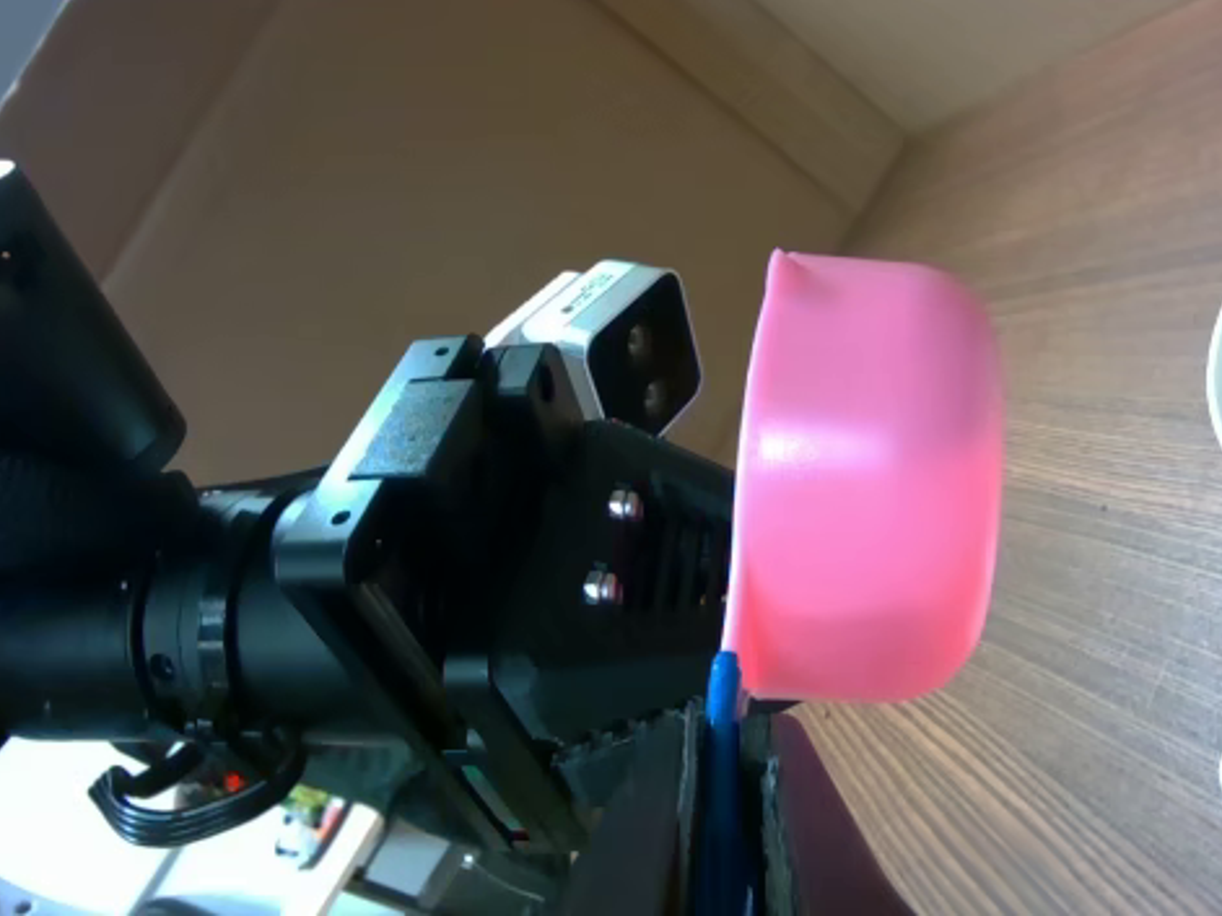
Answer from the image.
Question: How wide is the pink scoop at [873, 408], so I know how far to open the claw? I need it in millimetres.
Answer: 37 mm.

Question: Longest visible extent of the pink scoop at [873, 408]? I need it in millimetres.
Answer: 67 mm.

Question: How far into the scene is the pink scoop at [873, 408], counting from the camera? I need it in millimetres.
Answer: 114 mm.

